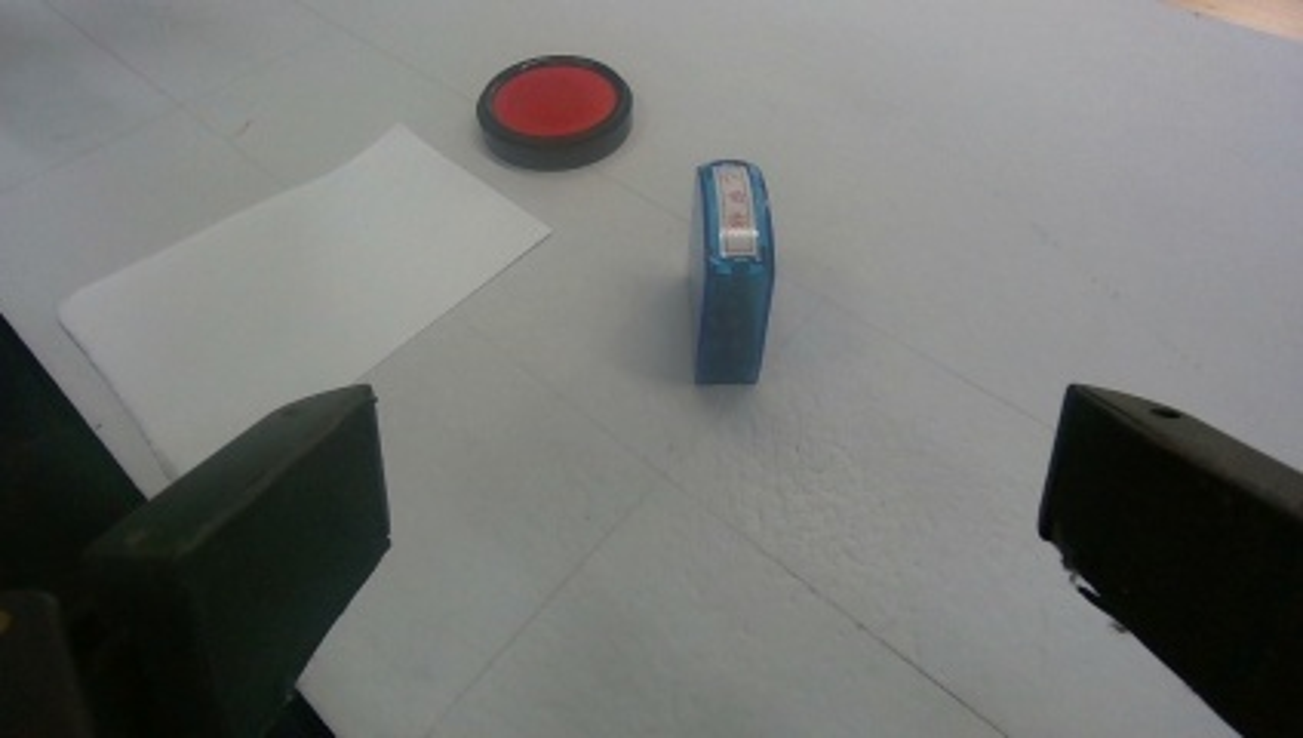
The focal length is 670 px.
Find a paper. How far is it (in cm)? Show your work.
Pixel: (308, 290)
Edge pixels: (117, 389), (491, 189)
Apparent size = sqrt((491 - 117)**2 + (389 - 189)**2) = 424 px
True size ~ 15.1 cm
Distance = focal length * true size / apparent size = 670 * 15.1 / 424 = 23.9 cm
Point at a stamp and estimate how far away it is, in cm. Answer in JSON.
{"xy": [732, 269], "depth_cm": 18.2}
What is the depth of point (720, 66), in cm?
33.2
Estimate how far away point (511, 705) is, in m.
0.17
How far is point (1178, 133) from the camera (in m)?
0.29
